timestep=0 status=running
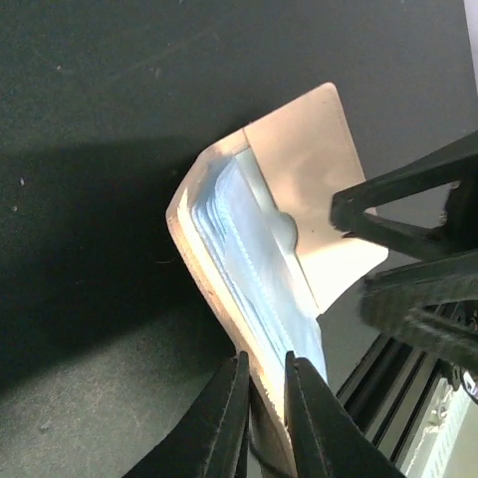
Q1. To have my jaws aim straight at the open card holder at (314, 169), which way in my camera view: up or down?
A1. Up, as the camera sees it.

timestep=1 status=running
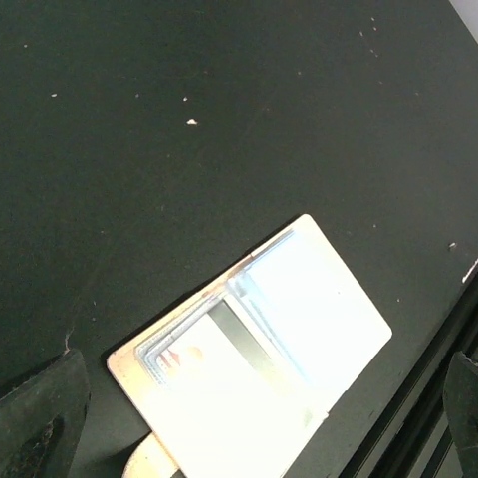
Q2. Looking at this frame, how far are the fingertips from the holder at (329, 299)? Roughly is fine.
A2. Close to 165 mm.

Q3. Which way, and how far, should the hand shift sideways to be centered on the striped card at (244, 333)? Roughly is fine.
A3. 14 mm left to line up with the striped card at (244, 333).

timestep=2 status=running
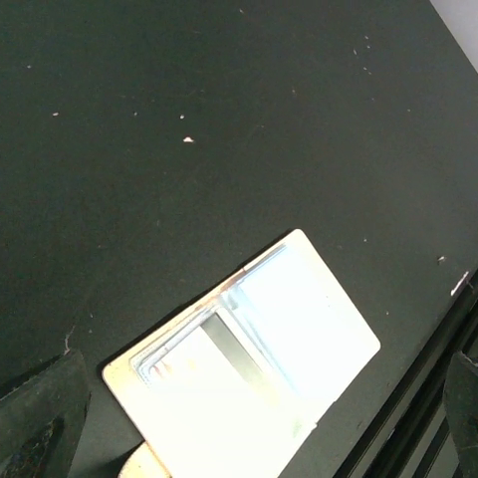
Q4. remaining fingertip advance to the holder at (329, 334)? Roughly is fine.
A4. 138 mm forward.

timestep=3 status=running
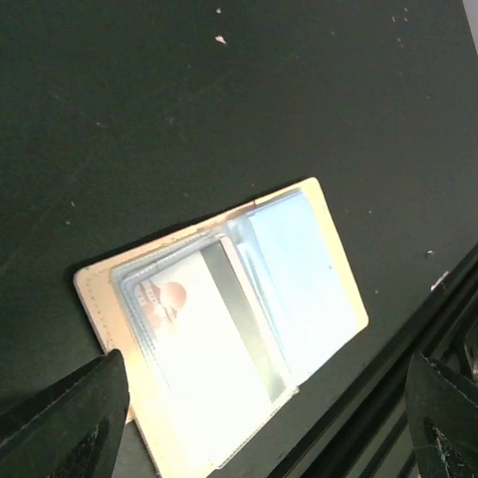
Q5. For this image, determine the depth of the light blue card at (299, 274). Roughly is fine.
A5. Somewhere near 225 mm.

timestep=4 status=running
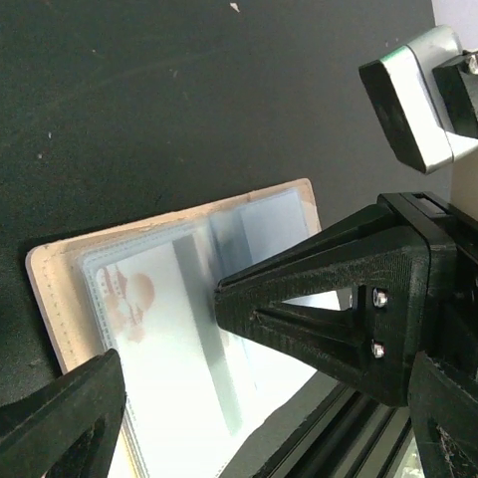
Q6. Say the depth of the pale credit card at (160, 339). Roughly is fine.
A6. The depth is 140 mm.

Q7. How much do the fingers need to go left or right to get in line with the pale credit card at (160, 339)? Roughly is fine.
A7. Just about 38 mm left.

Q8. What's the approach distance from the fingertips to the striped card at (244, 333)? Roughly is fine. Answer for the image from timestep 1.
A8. 102 mm.

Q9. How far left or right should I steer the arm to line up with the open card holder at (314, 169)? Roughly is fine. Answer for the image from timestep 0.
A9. I'd say 21 mm right.

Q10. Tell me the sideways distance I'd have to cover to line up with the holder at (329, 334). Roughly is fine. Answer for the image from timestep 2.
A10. Around 40 mm right.

